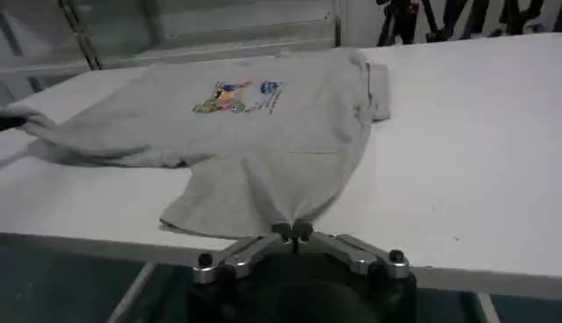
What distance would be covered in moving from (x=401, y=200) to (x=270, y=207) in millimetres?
118

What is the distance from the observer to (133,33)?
4.421ft

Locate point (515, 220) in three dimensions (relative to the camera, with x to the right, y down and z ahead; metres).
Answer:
(0.183, 0.043, 0.229)

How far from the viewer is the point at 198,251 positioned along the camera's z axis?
0.819 feet

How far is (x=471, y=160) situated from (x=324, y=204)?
164mm

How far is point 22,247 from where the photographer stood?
0.307 metres

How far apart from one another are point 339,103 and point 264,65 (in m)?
0.306

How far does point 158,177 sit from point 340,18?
2.655 feet

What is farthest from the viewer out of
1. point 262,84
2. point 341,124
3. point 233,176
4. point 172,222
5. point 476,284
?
point 262,84

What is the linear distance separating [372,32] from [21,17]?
1.917 metres

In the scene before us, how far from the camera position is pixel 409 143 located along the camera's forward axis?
33.6cm

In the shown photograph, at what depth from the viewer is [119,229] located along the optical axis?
0.279 m

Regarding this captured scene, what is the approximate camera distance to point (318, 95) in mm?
472

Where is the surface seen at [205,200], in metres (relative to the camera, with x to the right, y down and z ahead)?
(-0.078, 0.033, 0.291)

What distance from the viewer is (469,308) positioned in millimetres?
856

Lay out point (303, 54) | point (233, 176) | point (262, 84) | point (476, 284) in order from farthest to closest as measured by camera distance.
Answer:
point (303, 54) → point (262, 84) → point (233, 176) → point (476, 284)

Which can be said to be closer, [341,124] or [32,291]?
[341,124]

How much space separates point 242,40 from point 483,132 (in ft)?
3.666

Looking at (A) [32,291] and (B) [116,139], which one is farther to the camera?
(A) [32,291]

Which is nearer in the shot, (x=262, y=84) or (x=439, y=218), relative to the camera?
(x=439, y=218)

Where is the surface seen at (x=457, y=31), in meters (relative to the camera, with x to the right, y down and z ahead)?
(0.650, -0.508, 1.078)

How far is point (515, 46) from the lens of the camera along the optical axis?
21.88 inches

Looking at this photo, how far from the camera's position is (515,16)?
3.516 ft
